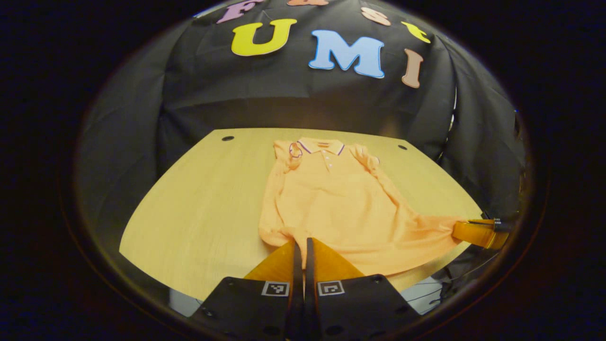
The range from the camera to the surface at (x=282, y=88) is 627 millimeters.
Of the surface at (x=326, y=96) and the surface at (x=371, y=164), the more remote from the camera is the surface at (x=326, y=96).
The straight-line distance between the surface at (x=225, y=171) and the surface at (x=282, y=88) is 533 millimeters.
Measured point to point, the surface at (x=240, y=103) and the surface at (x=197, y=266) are 790 millimeters apart.
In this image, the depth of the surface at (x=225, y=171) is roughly 413 millimeters.
